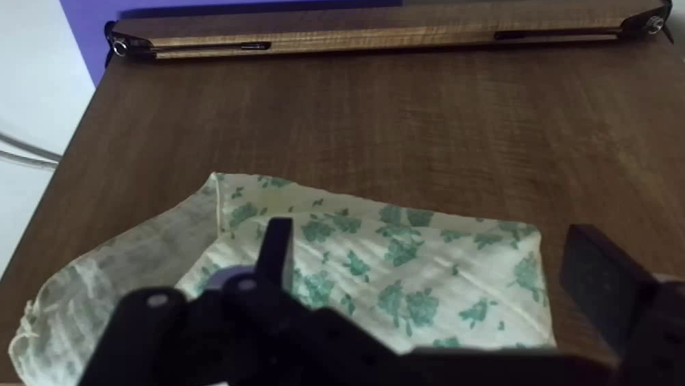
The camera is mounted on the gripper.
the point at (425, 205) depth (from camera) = 26.8 cm
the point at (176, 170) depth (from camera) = 29.4 cm
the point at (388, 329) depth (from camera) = 20.5 cm
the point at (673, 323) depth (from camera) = 9.8 cm
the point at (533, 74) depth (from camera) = 33.1 cm
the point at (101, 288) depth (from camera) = 22.8 cm
